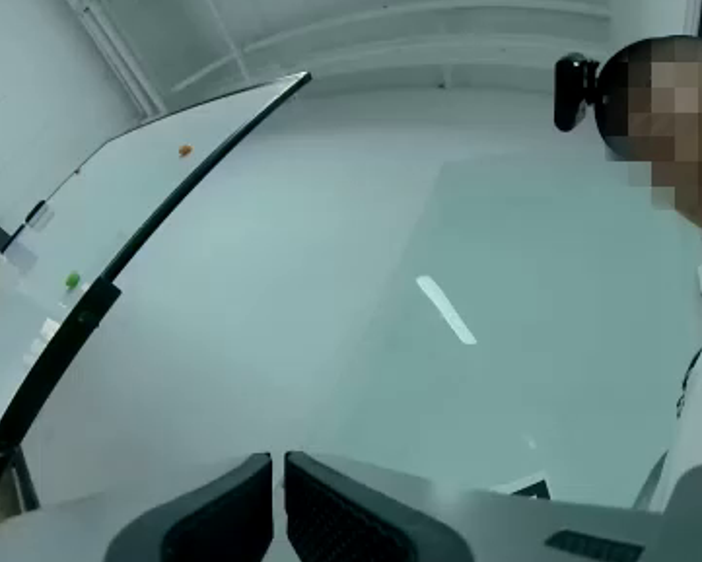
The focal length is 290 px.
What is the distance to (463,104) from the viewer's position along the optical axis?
66.87 inches

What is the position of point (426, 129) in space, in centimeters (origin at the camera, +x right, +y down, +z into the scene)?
(43.1, -81.7, 156.1)

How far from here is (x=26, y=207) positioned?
1554mm

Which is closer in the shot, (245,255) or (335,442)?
(335,442)

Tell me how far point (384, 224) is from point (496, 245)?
0.407m

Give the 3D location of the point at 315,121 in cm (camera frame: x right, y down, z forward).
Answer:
(-20.9, -115.2, 201.1)

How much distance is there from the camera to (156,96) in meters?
2.210

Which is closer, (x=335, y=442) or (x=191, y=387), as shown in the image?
(x=335, y=442)

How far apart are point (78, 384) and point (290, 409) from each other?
46.46 inches

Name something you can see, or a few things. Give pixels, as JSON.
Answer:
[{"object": "whiteboard", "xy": [117, 281]}]

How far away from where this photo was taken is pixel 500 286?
0.861m

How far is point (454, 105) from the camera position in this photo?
1701 millimetres

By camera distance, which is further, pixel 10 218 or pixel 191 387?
pixel 10 218

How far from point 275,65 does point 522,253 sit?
2.459 m

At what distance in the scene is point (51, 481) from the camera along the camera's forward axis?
2.202 ft

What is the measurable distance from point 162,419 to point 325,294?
742mm

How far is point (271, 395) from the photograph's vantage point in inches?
32.01

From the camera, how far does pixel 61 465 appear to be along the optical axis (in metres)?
0.719
